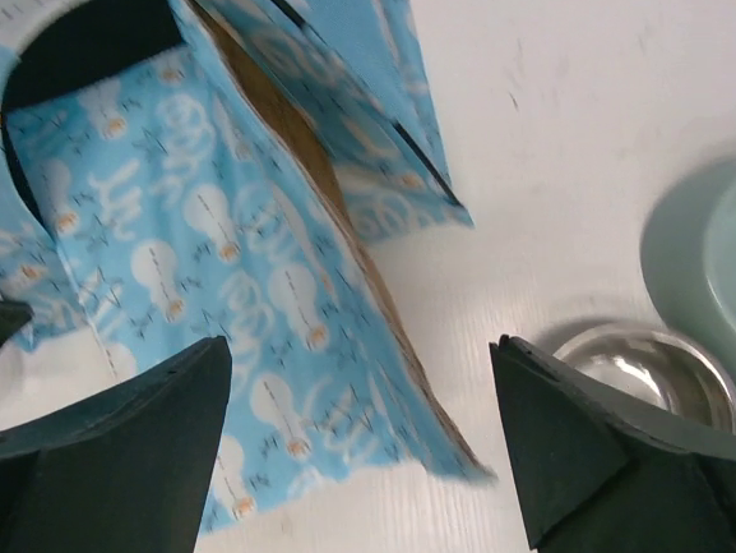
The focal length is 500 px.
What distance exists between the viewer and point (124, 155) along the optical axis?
0.35 meters

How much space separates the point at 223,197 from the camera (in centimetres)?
34.8

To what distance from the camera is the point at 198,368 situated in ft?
0.38

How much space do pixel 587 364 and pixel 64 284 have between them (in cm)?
38.3

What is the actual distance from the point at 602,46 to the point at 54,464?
44.2 centimetres

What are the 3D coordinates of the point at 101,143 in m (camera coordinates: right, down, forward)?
(-0.192, -0.096, 0.355)

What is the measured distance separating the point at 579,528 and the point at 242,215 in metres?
0.30

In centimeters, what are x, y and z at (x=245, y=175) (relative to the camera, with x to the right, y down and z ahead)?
(-8.5, -7.1, 34.6)

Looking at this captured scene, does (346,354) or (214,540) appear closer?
(346,354)

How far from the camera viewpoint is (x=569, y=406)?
3.69 inches

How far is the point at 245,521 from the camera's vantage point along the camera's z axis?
37.4 cm

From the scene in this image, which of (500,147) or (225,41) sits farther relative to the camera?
(500,147)

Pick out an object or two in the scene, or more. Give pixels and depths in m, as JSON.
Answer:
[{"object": "flat printed mat", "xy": [225, 282], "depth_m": 0.343}]

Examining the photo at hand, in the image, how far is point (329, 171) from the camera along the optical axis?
0.31 m

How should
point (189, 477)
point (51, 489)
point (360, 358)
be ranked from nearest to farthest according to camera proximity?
point (51, 489) < point (189, 477) < point (360, 358)

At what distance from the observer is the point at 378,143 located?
281 mm

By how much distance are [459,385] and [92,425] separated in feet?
1.04

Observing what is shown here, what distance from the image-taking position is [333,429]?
1.032 feet
